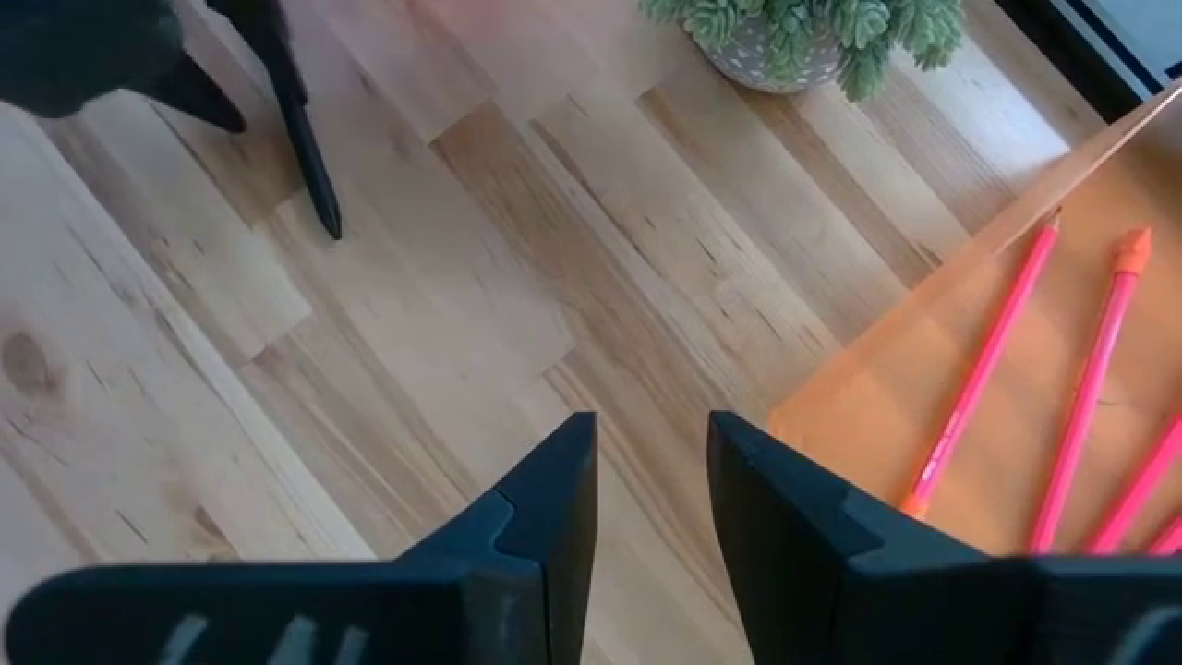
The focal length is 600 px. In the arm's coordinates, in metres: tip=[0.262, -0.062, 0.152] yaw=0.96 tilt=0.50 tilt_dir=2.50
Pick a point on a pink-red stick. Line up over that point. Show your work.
Pink-red stick: pixel (1134, 246)
Where the gripper would land: (619, 427)
Offset right in the picture ≈ 0.249 m
Offset up in the picture ≈ 0.088 m
Picture right, in the arm's axes = (cos(yaw), sin(yaw)) = (cos(0.96), sin(0.96)) = (0.574, 0.819)
Picture up, in the arm's axes = (-sin(yaw), cos(yaw)) = (-0.819, 0.574)
Move = offset right × picture right + offset up × picture up = 0.249 × (0.574, 0.819) + 0.088 × (-0.819, 0.574) = (0.071, 0.254) m
New position = tip + move = (0.262, -0.062) + (0.071, 0.254) = (0.333, 0.192) m
Distance to move = √(0.071² + 0.254²) = 0.264 m
Lined up before the move (within 0.02 m)? 0.264 ≥ 0.02, so no
